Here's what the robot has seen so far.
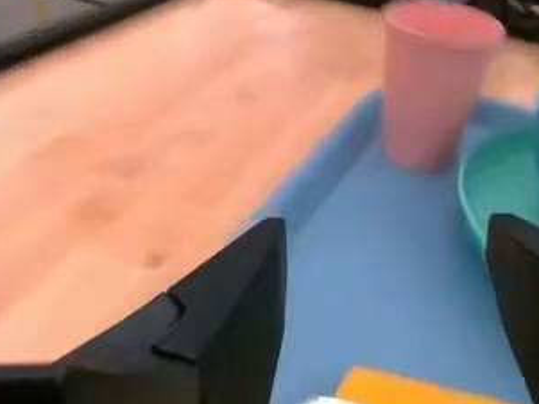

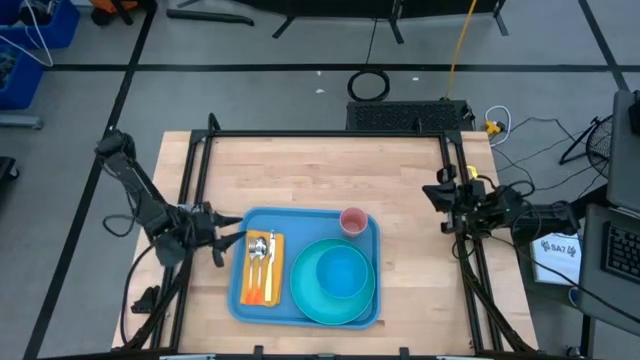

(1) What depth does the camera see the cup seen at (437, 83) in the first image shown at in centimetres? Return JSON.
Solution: {"estimate_cm": 39.5}
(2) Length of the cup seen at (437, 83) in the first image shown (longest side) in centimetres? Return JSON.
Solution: {"estimate_cm": 12.8}
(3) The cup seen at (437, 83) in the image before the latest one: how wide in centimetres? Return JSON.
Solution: {"estimate_cm": 6.9}
